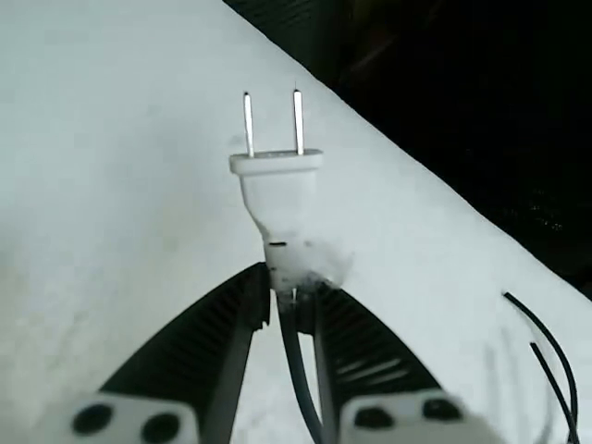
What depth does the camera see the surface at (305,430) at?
~274 mm
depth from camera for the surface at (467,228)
~373 mm
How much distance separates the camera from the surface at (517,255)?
~370 mm
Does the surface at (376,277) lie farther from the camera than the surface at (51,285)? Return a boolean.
true
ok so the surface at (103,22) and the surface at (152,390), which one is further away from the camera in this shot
the surface at (103,22)
